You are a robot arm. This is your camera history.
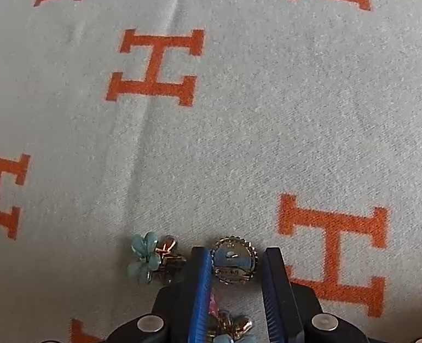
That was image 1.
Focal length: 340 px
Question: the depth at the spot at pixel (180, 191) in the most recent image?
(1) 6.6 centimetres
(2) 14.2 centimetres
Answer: 2

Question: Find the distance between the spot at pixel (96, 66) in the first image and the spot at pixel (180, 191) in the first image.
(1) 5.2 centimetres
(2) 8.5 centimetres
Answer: 2

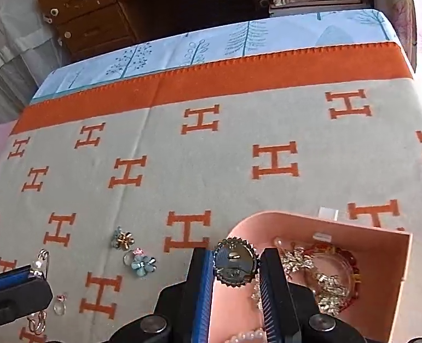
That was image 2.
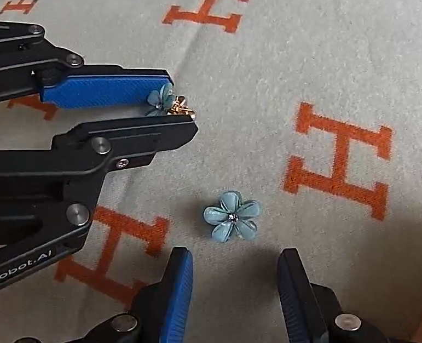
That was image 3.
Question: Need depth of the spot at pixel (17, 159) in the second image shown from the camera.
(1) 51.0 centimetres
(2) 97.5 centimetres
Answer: 1

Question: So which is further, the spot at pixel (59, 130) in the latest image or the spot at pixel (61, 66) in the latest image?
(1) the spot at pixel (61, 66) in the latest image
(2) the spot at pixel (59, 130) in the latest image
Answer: 2

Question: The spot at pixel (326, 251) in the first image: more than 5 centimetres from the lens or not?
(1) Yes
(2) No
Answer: 1

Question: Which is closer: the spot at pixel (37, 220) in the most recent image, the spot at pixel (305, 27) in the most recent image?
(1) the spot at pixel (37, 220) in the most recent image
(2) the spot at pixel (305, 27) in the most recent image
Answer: 1

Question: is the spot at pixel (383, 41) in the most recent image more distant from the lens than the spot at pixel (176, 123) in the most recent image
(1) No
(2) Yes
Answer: 2

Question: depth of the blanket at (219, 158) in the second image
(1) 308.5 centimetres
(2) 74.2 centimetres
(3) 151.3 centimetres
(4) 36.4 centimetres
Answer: 4

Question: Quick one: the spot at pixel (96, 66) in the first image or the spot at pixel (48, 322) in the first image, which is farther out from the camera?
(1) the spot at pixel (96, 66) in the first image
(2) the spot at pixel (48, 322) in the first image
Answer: 1

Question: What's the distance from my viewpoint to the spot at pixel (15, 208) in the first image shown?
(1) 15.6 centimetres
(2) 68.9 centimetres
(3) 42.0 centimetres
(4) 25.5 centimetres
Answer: 1

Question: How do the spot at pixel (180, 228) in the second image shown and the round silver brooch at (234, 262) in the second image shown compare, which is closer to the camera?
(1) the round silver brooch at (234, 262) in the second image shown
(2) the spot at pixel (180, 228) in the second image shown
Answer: 1

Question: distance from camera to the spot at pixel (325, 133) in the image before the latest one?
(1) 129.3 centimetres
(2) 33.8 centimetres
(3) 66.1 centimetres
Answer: 2

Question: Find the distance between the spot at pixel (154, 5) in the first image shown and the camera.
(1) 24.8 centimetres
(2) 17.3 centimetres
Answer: 2

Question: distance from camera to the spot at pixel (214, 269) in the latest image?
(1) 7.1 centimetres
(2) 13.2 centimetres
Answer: 2

